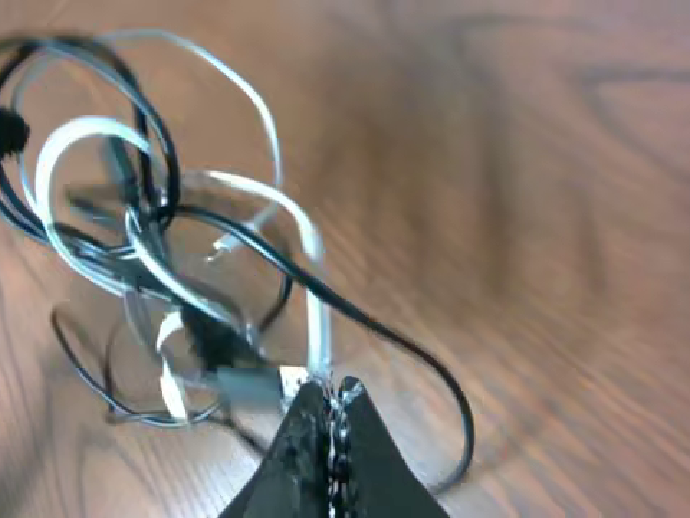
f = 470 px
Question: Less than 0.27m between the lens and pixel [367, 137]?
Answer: No.

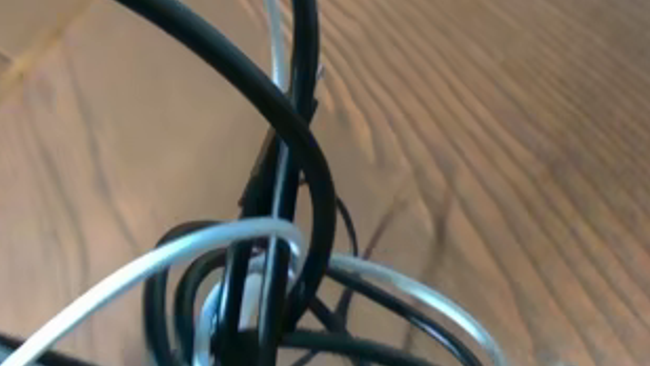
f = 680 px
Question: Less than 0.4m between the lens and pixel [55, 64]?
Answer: No.

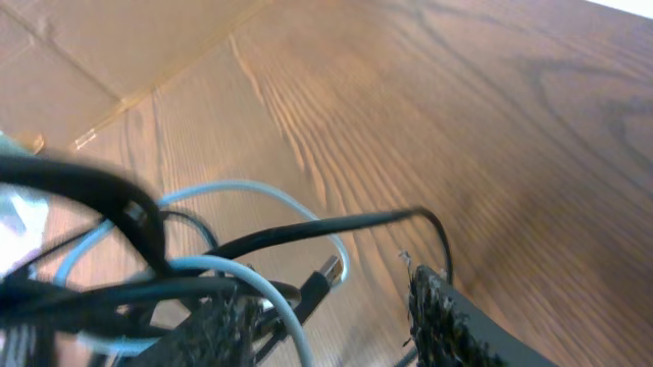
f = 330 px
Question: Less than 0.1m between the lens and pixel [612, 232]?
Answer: No.

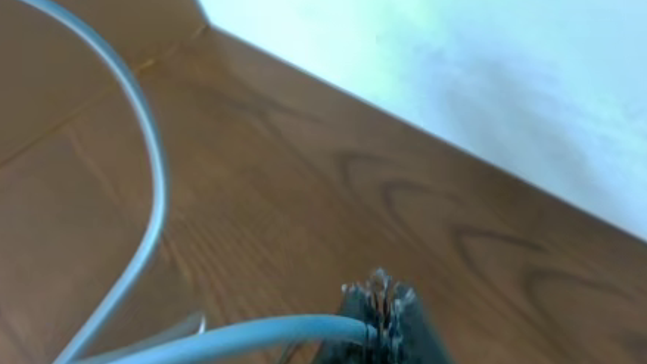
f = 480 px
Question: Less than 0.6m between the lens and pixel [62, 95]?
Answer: No.

